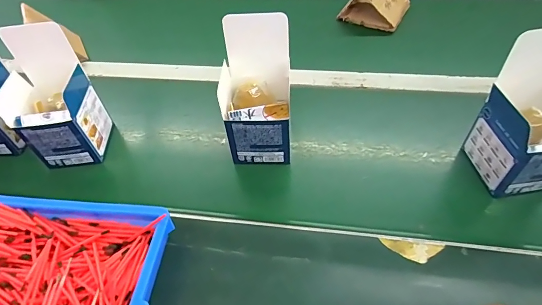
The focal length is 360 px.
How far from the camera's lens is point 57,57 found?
0.466 metres

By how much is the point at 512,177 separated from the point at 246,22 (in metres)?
0.358

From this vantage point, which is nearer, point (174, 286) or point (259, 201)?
point (174, 286)

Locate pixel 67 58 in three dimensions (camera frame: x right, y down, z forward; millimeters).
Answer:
(-276, -128, 468)

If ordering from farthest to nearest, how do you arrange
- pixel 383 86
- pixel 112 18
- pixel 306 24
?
pixel 306 24
pixel 112 18
pixel 383 86

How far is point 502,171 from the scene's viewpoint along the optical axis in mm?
419

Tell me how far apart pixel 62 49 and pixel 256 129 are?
0.280 m

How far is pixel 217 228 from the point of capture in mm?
438

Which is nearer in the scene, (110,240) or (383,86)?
(110,240)

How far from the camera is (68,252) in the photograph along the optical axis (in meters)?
0.409

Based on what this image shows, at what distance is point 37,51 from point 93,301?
1.069 ft

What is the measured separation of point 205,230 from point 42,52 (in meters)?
0.320

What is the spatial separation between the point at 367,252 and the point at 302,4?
0.782 meters

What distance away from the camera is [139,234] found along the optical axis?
1.353 ft

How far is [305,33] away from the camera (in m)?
1.068

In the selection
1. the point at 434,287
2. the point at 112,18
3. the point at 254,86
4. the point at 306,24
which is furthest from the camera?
the point at 306,24

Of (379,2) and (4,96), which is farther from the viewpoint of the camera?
(379,2)

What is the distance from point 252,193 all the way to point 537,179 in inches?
13.52

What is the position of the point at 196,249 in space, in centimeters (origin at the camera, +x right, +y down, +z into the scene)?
(-8.8, 11.3, 42.6)

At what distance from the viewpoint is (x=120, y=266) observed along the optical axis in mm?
392

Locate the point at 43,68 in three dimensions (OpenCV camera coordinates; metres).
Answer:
(-0.315, -0.116, 0.477)

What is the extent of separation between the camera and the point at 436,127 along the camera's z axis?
504 millimetres

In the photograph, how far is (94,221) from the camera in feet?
1.384
